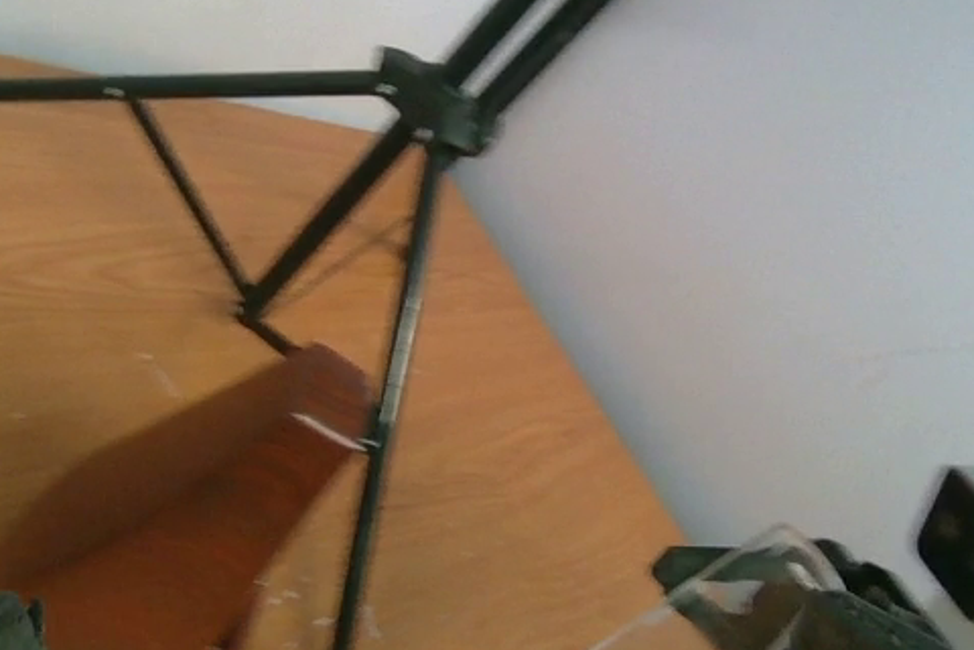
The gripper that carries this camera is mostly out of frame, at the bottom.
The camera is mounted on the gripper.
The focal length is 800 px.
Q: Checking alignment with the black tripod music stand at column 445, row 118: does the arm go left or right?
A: right
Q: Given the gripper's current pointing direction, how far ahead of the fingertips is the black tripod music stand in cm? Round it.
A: 34 cm
